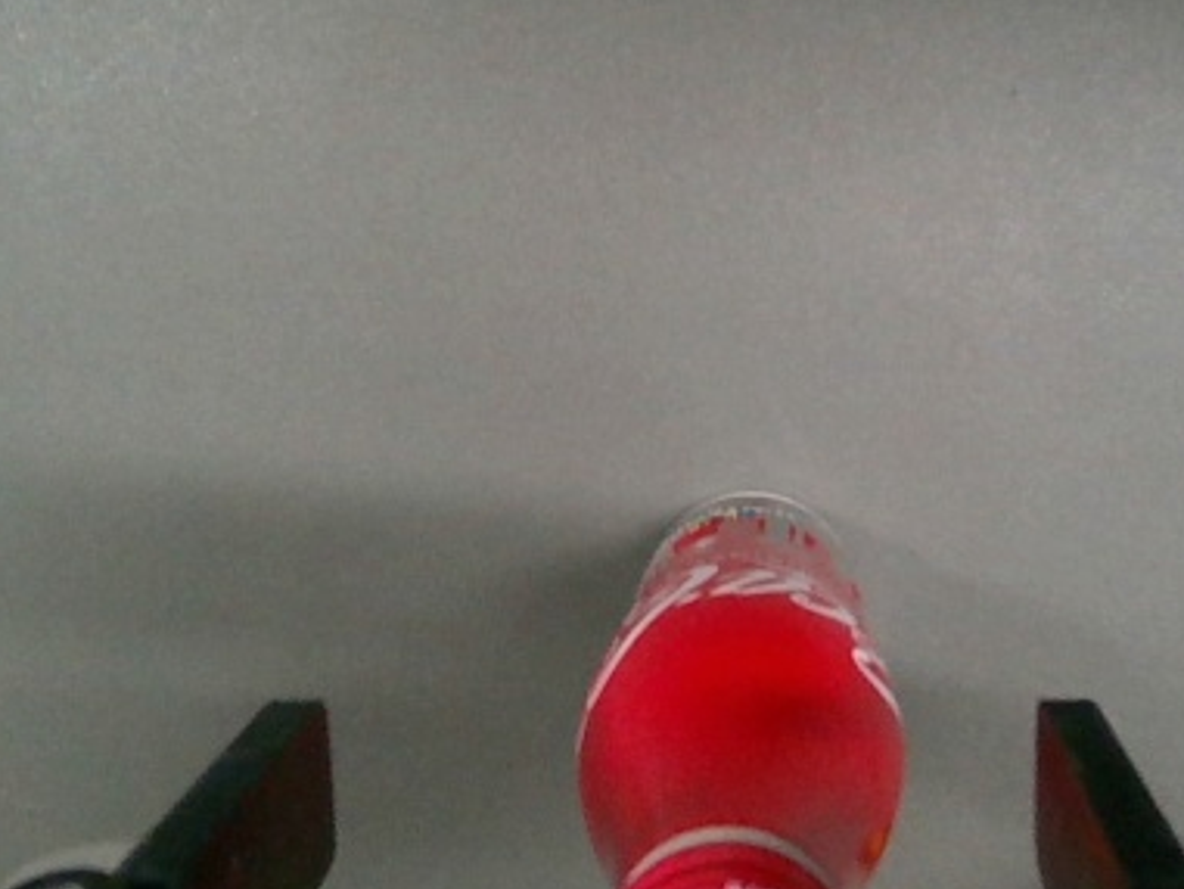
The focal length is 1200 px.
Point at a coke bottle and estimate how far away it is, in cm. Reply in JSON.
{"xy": [738, 763], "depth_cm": 15.6}
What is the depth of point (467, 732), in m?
0.295
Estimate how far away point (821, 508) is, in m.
0.295
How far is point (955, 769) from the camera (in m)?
0.295
